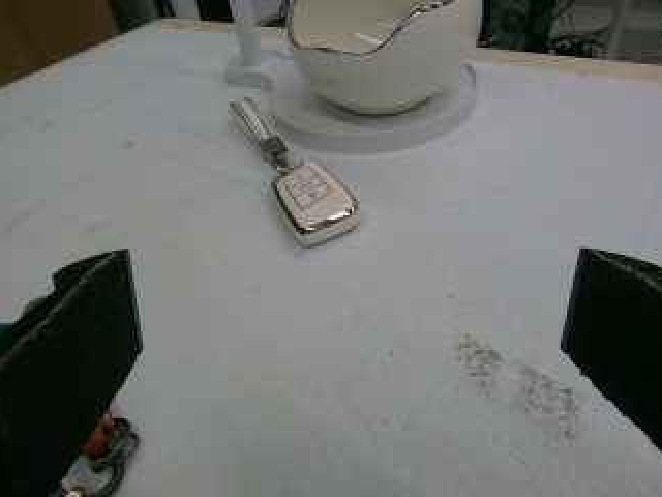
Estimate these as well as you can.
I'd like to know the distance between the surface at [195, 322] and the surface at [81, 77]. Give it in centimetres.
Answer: Approx. 45.4 centimetres
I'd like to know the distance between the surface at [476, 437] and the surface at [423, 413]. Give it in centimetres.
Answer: Approx. 2.1 centimetres
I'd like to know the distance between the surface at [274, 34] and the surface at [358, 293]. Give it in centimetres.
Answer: Approx. 44.2 centimetres
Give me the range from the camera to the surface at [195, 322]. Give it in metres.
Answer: Approx. 0.224 metres
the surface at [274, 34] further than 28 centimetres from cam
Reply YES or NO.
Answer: YES
